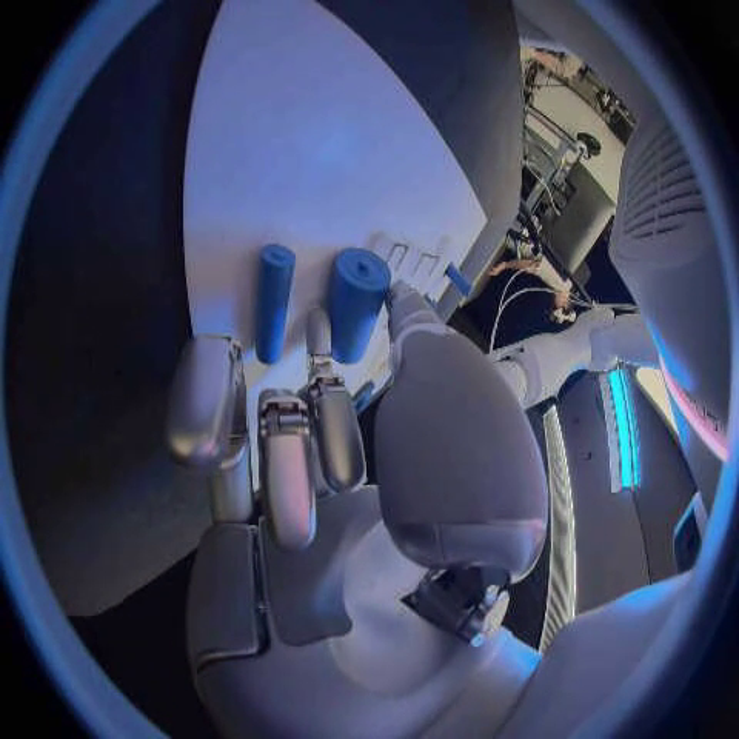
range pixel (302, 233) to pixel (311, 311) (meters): 0.046
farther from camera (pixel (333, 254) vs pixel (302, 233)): pixel (333, 254)
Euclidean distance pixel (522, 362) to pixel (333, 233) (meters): 0.407
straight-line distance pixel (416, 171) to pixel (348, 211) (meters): 0.056
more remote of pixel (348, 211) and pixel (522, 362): pixel (522, 362)
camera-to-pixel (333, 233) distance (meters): 0.099
